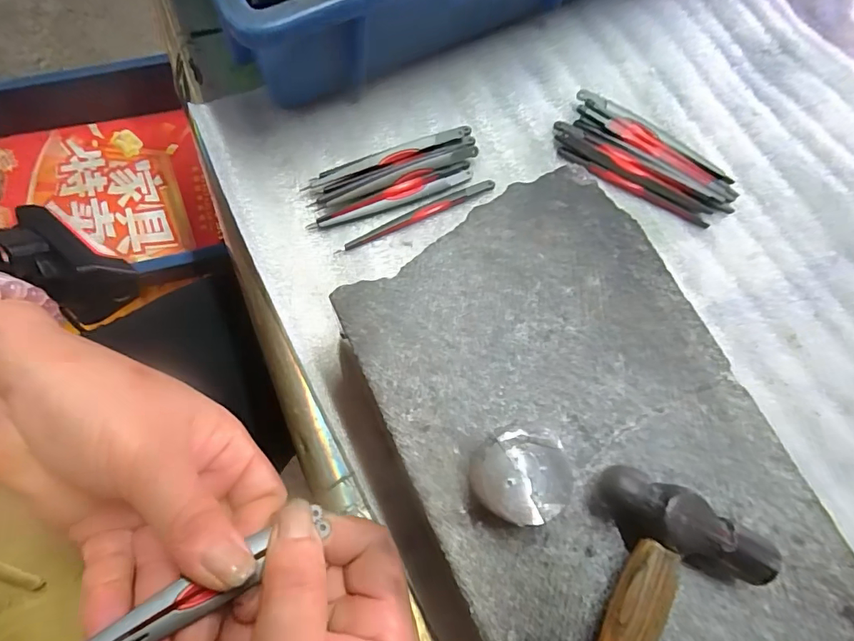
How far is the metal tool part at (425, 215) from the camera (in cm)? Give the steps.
Opposite edges: (344, 247), (493, 182)
Actual size ≈ 10.1 cm
Apparent size = √((493 - 344)² + (247 - 182)²) = 163 px
Focal length ≈ 450 px
Depth = focal length · actual size / apparent size = 450 · 10.1 / 163 = 27.9 cm
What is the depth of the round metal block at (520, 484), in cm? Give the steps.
Opposite edges: (467, 477), (573, 477)
Actual size ≈ 4.2 cm
Apparent size = 573 - 467 = 106 px
Depth = focal length · actual size / apparent size = 450 · 4.2 / 106 = 17.8 cm
